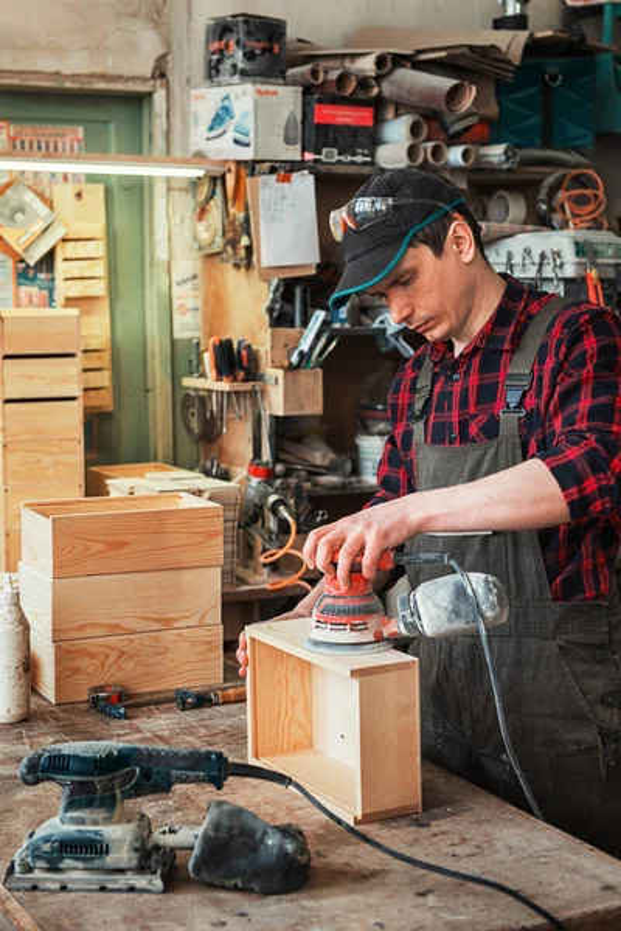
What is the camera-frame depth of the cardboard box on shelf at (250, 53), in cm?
477.3
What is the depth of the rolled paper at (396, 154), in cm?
488.7
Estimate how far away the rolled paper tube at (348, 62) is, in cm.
483.6
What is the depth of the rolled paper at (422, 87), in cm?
486.3
